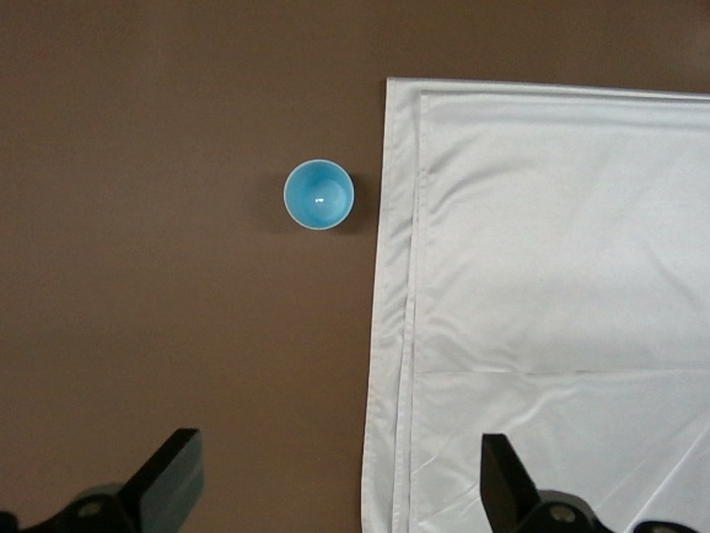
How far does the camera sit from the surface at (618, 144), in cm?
Approx. 58.8 centimeters
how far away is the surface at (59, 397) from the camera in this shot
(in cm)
Approx. 62.9 centimeters
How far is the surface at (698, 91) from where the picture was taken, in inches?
Approx. 22.9 inches
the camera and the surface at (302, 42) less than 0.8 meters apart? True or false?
True
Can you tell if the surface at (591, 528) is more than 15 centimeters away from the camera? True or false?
False
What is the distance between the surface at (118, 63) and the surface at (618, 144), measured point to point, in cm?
Approx. 63.5 centimeters
